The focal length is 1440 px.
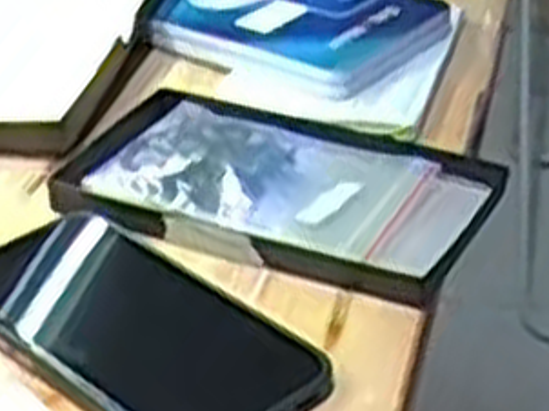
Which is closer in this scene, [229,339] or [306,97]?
[229,339]

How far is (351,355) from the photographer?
1.763 feet

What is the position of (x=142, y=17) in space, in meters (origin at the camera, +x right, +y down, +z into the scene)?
(-0.069, -0.099, 0.764)

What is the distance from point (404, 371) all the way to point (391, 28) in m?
0.274

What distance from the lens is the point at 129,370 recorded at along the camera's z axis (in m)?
0.520

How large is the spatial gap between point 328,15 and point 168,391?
299 millimetres

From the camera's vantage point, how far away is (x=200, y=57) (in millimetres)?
747

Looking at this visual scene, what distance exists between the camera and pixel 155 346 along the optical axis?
531mm

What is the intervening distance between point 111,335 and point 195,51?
0.248 metres

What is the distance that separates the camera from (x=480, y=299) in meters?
1.803

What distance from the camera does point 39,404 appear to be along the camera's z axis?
518 mm

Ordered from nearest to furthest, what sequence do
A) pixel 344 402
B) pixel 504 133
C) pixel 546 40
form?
pixel 344 402
pixel 504 133
pixel 546 40

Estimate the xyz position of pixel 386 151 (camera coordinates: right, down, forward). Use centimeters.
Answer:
(5.0, -2.4, 64.5)

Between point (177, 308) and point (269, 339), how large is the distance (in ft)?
0.141

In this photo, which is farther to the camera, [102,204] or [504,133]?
[504,133]

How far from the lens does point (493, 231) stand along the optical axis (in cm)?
182.1

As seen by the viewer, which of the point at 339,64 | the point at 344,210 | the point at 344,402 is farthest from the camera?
the point at 339,64

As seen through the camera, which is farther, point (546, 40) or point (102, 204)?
point (546, 40)

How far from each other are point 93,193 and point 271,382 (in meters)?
0.152

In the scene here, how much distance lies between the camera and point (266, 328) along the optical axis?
532 millimetres

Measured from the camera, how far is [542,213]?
189.9cm

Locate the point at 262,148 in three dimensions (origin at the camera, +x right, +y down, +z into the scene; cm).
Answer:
(-0.5, -2.6, 65.2)

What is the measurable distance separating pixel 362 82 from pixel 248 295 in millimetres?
178
